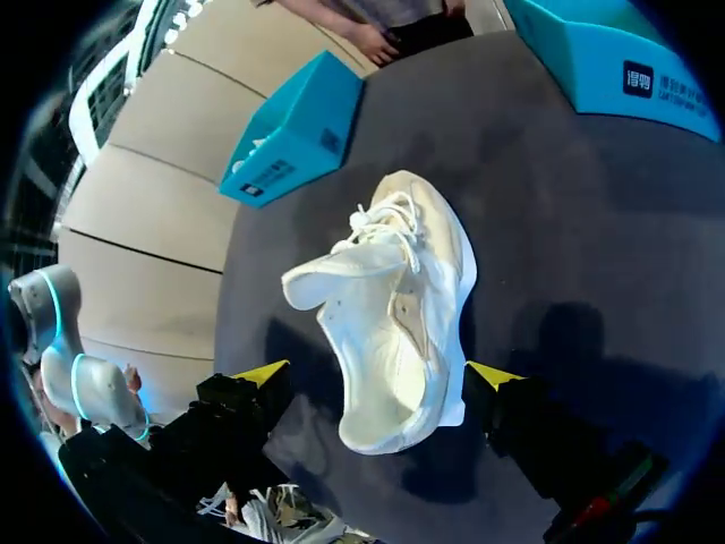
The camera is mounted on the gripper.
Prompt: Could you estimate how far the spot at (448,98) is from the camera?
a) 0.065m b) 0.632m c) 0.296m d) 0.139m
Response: c

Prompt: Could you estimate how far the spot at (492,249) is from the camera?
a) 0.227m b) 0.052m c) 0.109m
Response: a

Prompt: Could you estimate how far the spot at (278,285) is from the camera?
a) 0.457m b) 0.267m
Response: a

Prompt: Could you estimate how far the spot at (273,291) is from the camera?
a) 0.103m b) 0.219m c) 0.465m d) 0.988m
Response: c

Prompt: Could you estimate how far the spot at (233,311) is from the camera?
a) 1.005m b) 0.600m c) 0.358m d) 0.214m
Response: b

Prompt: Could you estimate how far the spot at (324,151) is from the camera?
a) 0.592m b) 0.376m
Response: b

